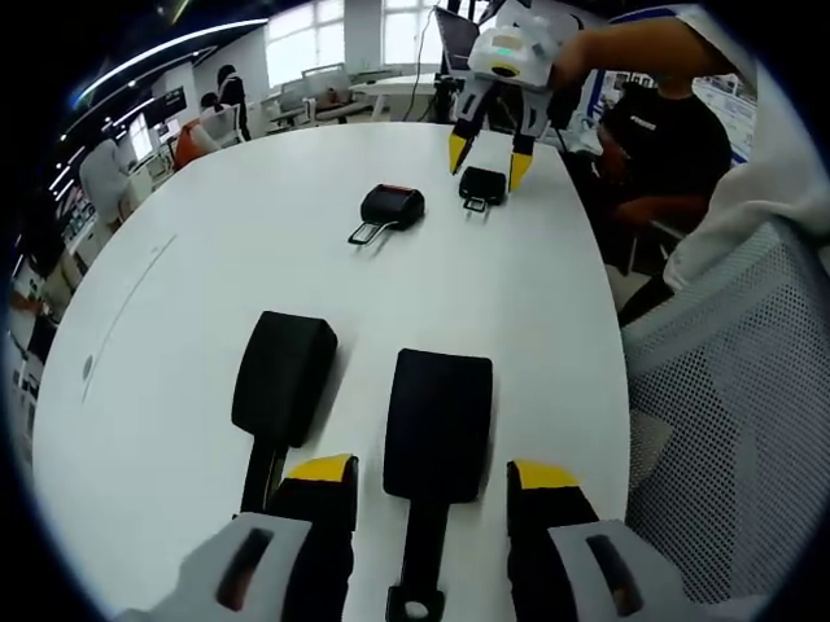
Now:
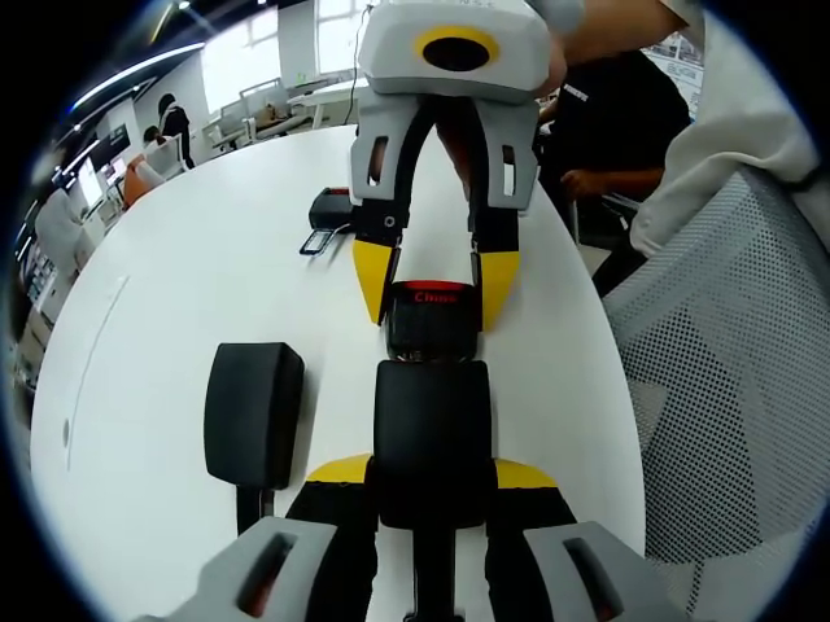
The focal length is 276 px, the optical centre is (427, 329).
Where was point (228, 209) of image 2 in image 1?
[283, 187]
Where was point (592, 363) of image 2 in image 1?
[601, 385]
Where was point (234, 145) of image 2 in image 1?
[291, 122]
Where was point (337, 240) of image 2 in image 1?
[385, 235]
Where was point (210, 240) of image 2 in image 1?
[263, 214]
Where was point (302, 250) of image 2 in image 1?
[350, 239]
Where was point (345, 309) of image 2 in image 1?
[383, 297]
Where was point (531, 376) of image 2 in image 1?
[541, 386]
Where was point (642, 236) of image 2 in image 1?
[674, 272]
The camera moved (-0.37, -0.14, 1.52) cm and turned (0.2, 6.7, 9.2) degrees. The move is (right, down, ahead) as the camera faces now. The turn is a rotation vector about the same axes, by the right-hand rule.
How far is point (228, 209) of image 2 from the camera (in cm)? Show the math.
In image 1: (283, 187)
Lens distortion: too large to triangulate
Depth ≈ 25.8 cm
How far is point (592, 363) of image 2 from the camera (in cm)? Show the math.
In image 1: (601, 385)
Lens distortion: too large to triangulate
Depth ≈ 15.8 cm
